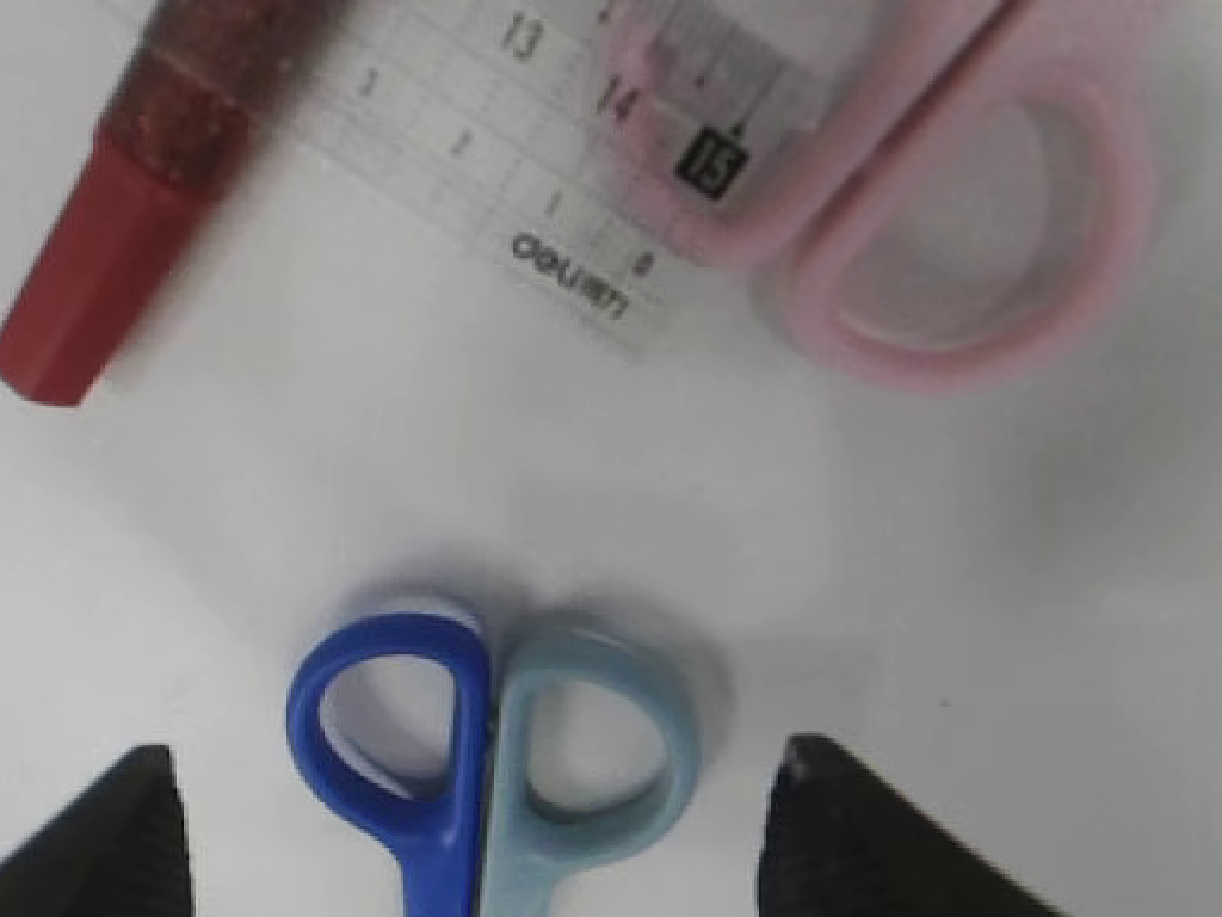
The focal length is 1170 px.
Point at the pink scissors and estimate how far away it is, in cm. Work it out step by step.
Pixel: (960, 60)
Edges: (871, 65), (1109, 306)
Apparent size = √((1109 − 871)² + (306 − 65)²) = 339 px
Physical size ≈ 3.3 cm
Depth = focal length × physical size ÷ apparent size = 1170 × 3.3 ÷ 339 = 11.4 cm
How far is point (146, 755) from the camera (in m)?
0.113
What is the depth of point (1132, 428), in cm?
12.2
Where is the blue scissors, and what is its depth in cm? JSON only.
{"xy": [483, 848], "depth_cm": 15.9}
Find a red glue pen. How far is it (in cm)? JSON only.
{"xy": [213, 65], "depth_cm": 10.9}
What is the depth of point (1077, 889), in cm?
15.1
